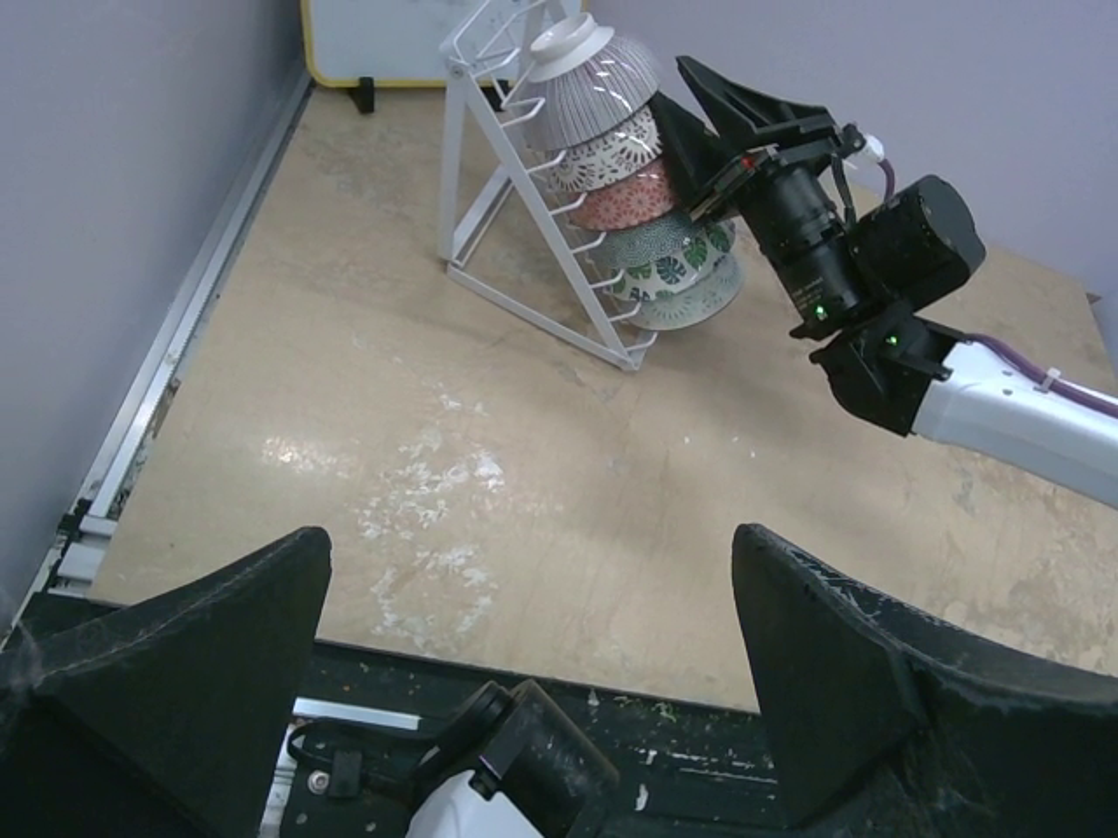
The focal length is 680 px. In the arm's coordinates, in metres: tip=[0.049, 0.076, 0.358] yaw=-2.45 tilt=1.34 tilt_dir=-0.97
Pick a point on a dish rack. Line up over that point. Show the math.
Dish rack: pixel (467, 86)
Going straight down, the gripper lands at: (365, 704)
Gap right in the image: about -0.003 m
Gap up in the image: about 0.361 m
Image right, in the arm's axes = (cos(yaw), sin(yaw)) = (cos(-2.45), sin(-2.45)) = (-0.770, -0.638)
Image up, in the arm's axes = (-sin(yaw), cos(yaw)) = (0.638, -0.770)
Move = gap right * image right + gap up * image up = -0.003 * (-0.770, -0.638) + 0.361 * (0.638, -0.770) = (0.233, -0.276) m
Goal = tip + move = (0.049, 0.076) + (0.233, -0.276) = (0.282, -0.200) m
Length of the move = sqrt(0.233^2 + (-0.276)^2) = 0.361 m
Lined up before moving (within 0.02 m)? 0.361 >= 0.02, so no
